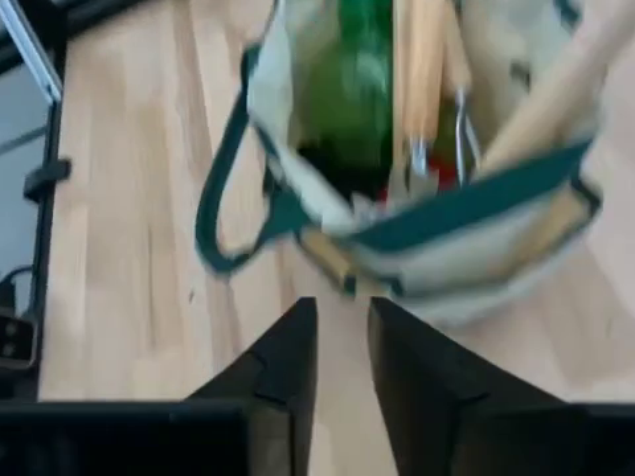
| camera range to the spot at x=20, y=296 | 374 mm |
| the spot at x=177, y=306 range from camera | 333 mm |
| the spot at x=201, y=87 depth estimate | 435 mm |
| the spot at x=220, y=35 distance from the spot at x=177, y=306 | 305 mm |
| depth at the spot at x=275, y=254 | 328 mm |
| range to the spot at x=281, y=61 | 216 mm |
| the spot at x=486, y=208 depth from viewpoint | 151 mm |
